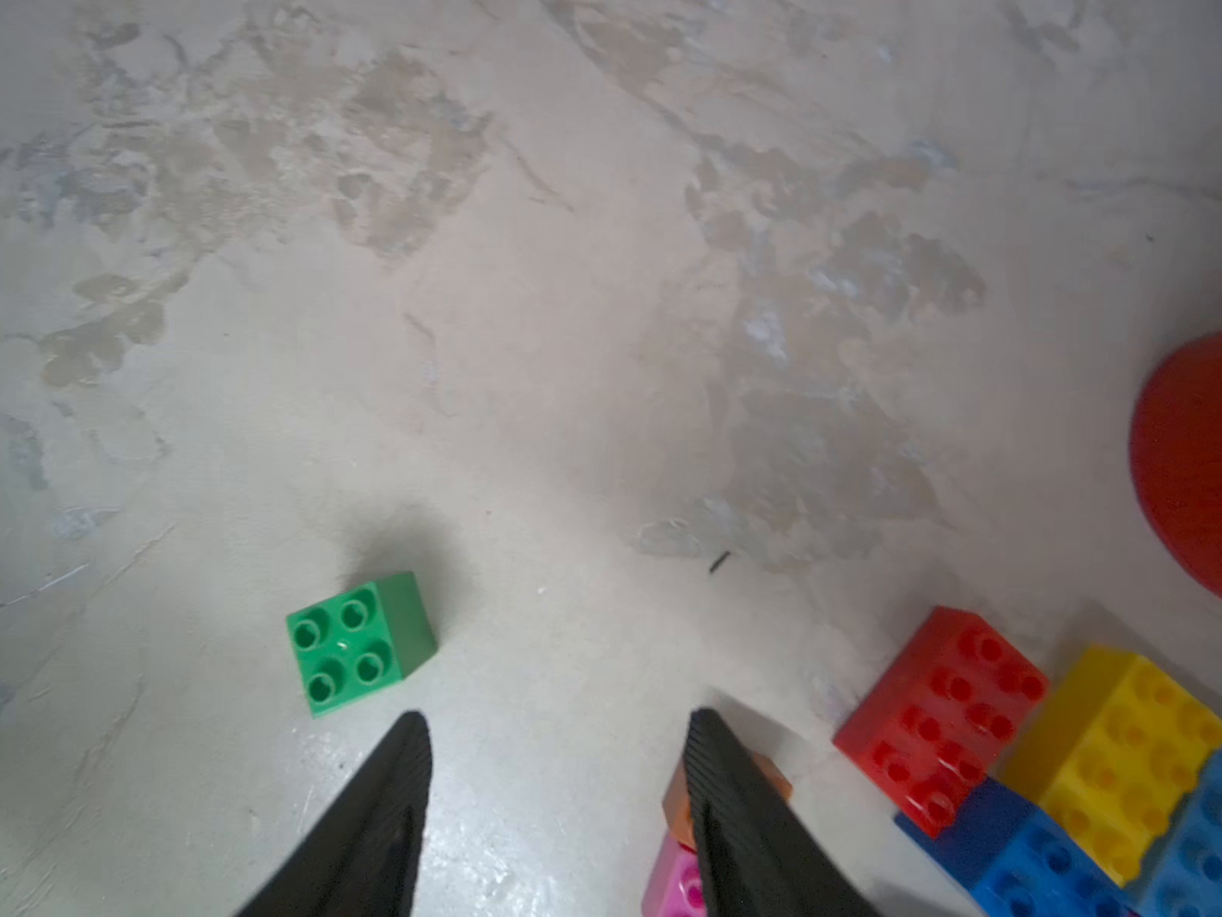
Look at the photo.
I'd like the real length of the red brick near (944, 713), please. I need it in centimetres. Round it.
6 cm

Distance of the yellow brick near (1119, 755) from the lens (centimetres)? Round it.
17 cm

What's the z-distance of the red brick near (944, 713) from the camera (centimetres)? Round it.
17 cm

